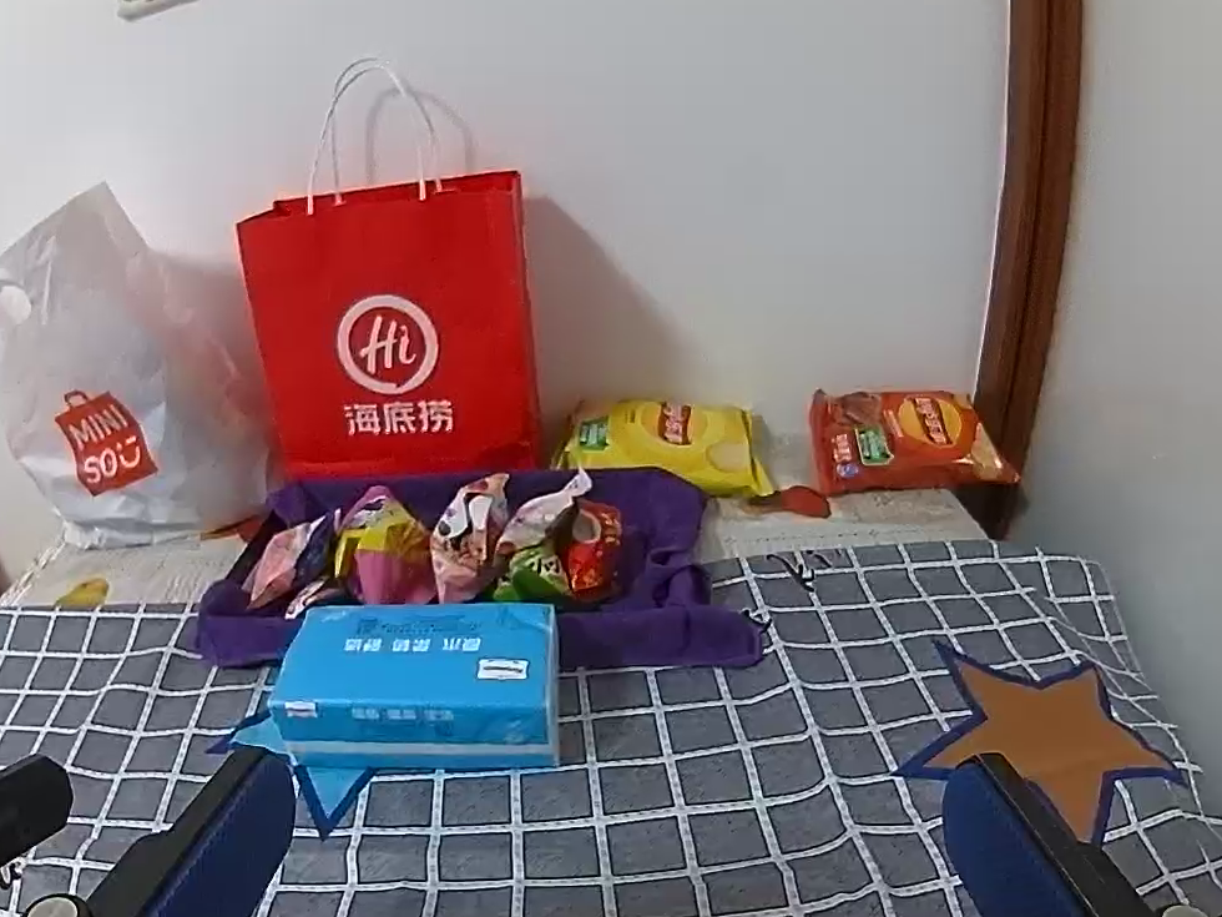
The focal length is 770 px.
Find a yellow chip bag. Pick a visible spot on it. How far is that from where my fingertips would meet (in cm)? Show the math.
Where the fingertips would meet: at (627, 748), depth ≈ 12.9 cm
Yellow chip bag: at (698, 443), depth ≈ 67.5 cm
Forward = object depth − fingertip depth = 67.5 − 12.9 = 54.6 cm
Right of the fingertips ≈ 6.8 cm
Down from the fingertips ≈ -11.8 cm
Total distance = √(forward² + right² + down²) = √(54.6² + 6.8² + (-11.8)²) = 56.3 cm
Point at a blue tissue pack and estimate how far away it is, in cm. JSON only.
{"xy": [379, 685], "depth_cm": 38.9}
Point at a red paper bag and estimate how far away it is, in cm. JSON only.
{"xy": [387, 296], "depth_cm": 56.2}
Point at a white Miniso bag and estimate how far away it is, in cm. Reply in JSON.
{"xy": [130, 426], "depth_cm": 55.7}
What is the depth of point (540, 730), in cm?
38.9
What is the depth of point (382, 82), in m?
0.55
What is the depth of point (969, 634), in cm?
49.5
